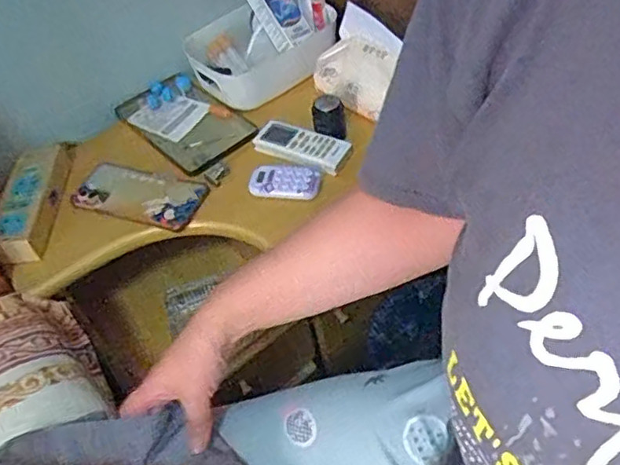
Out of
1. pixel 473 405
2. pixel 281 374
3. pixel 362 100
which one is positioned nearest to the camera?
pixel 473 405

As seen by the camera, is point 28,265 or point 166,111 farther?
point 166,111

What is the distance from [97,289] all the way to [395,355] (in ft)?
1.440

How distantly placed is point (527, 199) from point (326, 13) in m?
0.711

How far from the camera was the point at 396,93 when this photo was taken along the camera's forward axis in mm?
339

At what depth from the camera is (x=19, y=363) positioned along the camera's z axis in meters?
0.571

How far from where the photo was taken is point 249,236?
0.728 metres

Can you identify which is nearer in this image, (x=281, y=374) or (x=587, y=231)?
(x=587, y=231)

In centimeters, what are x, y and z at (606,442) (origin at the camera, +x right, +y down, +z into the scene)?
(10.3, 7.3, 20.9)

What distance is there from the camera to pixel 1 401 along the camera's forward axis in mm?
537

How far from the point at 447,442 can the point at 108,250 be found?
450 millimetres

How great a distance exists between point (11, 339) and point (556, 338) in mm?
544

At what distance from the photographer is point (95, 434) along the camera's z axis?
498 mm

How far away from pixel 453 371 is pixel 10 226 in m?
0.597

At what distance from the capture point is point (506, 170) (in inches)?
9.47

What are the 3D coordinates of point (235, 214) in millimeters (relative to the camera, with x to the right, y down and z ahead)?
(-91, -22, 732)

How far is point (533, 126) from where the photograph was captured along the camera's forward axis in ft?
0.747

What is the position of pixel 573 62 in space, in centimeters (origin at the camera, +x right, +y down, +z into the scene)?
(9.4, -6.1, 21.3)

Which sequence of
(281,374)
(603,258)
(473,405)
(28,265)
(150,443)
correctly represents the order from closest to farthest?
(603,258), (473,405), (150,443), (28,265), (281,374)

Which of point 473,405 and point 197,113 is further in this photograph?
point 197,113

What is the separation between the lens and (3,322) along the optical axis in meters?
0.614

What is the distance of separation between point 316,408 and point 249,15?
62.8 cm

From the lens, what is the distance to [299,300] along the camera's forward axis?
47.4 centimetres
